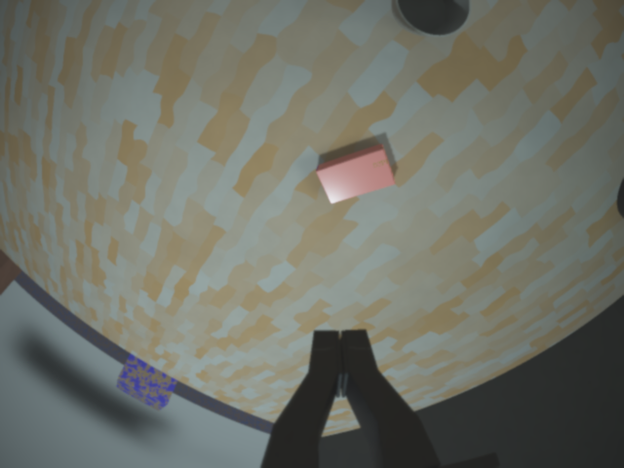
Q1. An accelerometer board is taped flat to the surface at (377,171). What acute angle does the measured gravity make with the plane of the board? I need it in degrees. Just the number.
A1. 90

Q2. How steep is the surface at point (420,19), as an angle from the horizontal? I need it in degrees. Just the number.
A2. 0

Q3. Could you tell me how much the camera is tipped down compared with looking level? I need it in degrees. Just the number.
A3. 53

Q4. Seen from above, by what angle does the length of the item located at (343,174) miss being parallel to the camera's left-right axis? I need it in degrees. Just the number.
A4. 24

